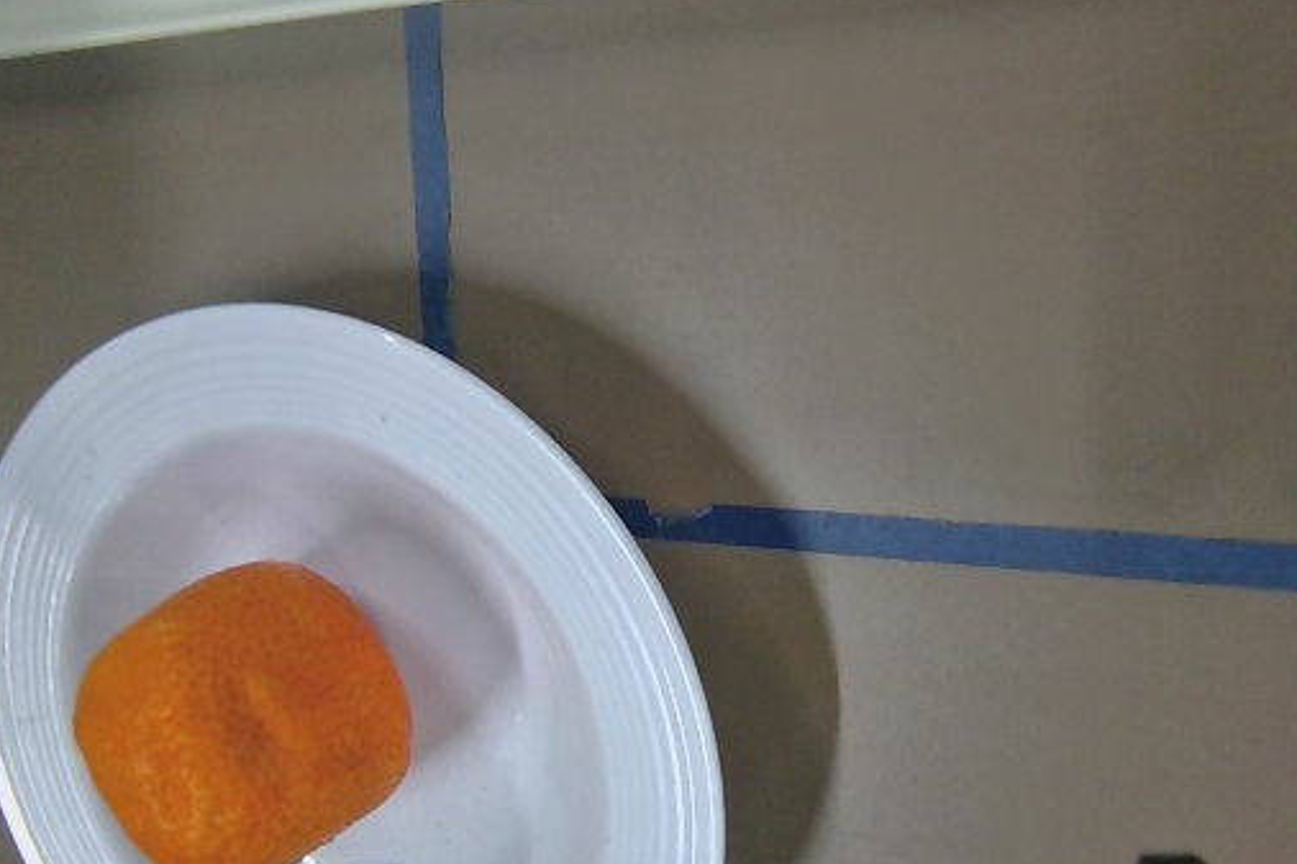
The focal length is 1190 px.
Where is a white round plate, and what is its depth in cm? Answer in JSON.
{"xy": [229, 434], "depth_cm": 29.4}
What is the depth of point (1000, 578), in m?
0.257
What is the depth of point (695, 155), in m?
0.262
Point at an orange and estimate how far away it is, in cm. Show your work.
Pixel: (242, 721)
Endpoints: (161, 603), (325, 839)
Size in pixels = √((325 - 161)² + (839 - 603)²) = 287 px
Real size ≈ 6.8 cm
Depth = focal length × real size / size in pixels = 1190 × 6.8 / 287 = 28.2 cm
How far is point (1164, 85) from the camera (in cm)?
22.6
